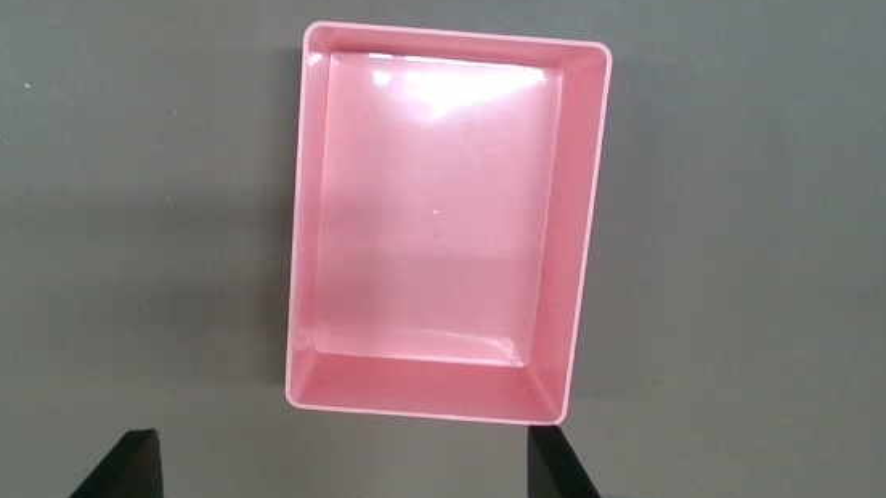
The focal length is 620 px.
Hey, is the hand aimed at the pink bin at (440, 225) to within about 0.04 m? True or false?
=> False.
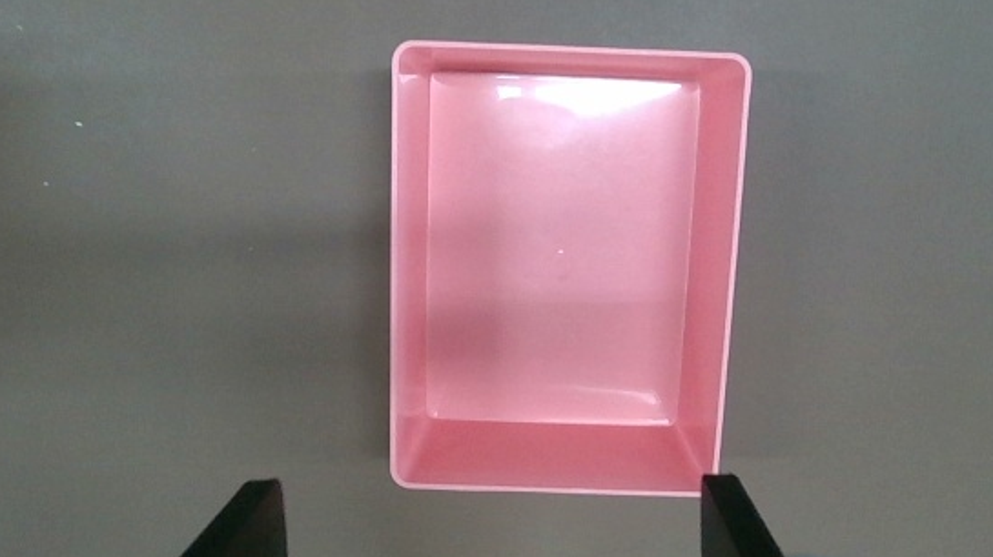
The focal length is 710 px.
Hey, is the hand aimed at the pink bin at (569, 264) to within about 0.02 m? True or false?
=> False.
